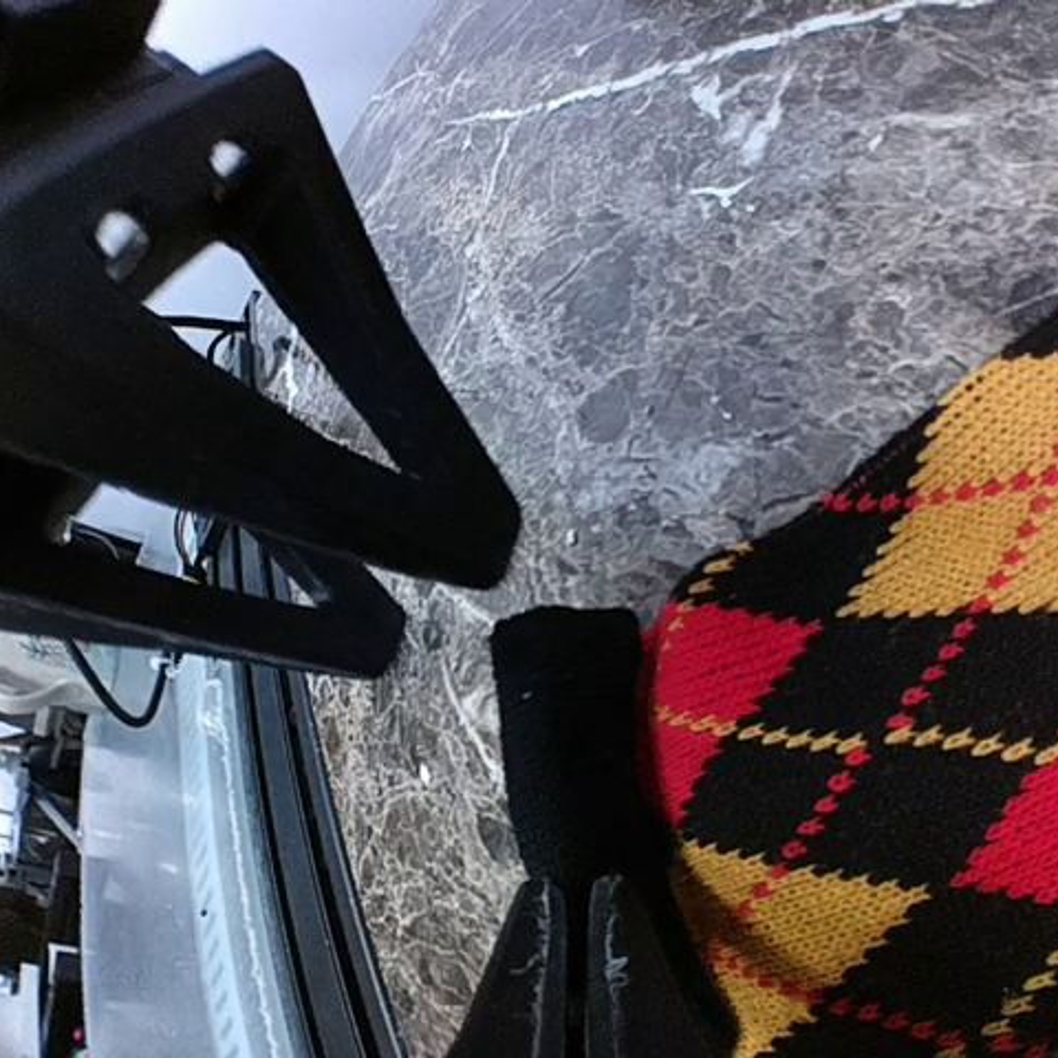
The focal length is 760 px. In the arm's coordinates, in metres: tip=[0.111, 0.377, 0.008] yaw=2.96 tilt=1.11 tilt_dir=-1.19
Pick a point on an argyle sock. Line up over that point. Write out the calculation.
Argyle sock: at (975, 726)
Where the gripper would land: (578, 912)
Offset right in the image ≈ 0.052 m
Offset up in the image ≈ 0.019 m
Image right, in the arm's axes = (cos(yaw), sin(yaw)) = (cos(2.96), sin(2.96)) = (-0.984, 0.181)
Image up, in the arm's axes = (-sin(yaw), cos(yaw)) = (-0.181, -0.984)
Move = offset right × image right + offset up × image up = 0.052 × (-0.984, 0.181) + 0.019 × (-0.181, -0.984) = (-0.055, -0.009) m
New position = tip + move = (0.111, 0.377) + (-0.055, -0.009) = (0.056, 0.368) m
Distance to move = √((-0.055)² + (-0.009)²) = 0.056 m
Lined up to begin with (within 0.02 m)? 0.056 ≥ 0.02, so no
